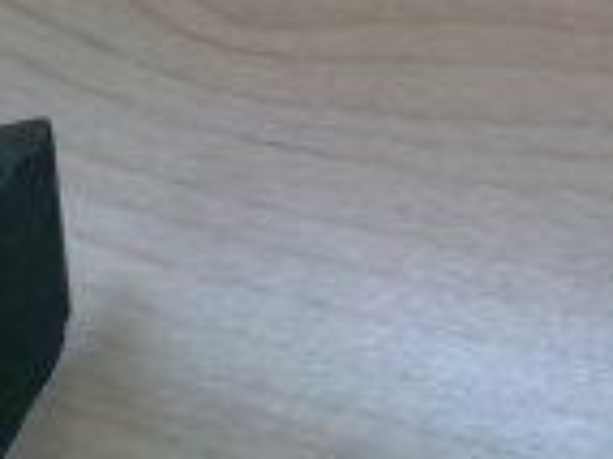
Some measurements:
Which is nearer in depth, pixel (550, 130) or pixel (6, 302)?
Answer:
Pixel (6, 302)
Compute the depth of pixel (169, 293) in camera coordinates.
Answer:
0.113 metres
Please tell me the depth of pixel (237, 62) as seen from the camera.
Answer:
0.125 metres
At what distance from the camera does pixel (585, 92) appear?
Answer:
0.120 metres
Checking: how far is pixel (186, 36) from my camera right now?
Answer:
0.127 metres
